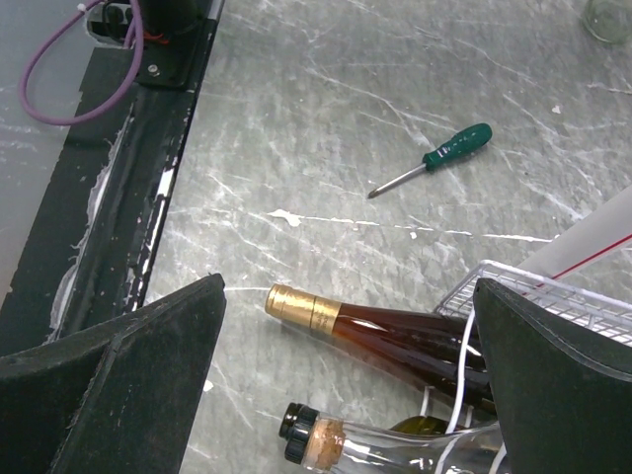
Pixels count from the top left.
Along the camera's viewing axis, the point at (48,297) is 0.42 meters out.
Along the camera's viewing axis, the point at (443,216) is 0.45 meters out.
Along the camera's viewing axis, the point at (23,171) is 0.47 meters out.
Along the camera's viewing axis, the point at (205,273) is 0.43 meters out.
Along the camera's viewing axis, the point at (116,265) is 0.44 meters out.
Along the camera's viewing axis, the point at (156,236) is 0.45 meters out.
